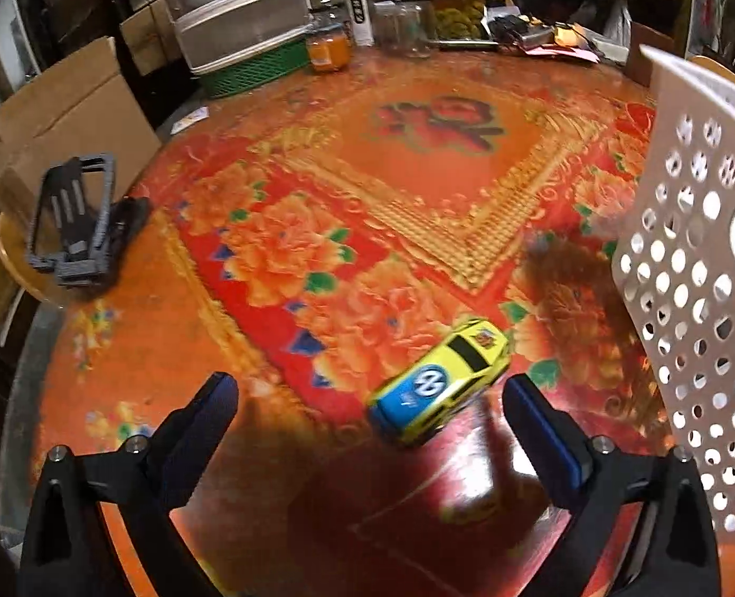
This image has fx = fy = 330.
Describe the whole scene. A robot gripper's two dark fingers reach over a shiny table covered in a red and orange floral pattern, with a small yellow and blue toy car between them. A pale basket full of holes stands on the right, and a black plastic holder and an open cardboard box are on the left. Jars, a container and assorted clutter line the far edge of the table.
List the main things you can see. Toy car, perforated plastic basket, cardboard box, black plastic holder, jars, patterned table, gripper fingers
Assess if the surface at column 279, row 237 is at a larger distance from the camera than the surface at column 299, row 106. no
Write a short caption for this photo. Toy car between gripper fingers on a floral tabletop
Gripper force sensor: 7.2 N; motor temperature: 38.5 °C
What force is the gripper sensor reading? 7.2 N
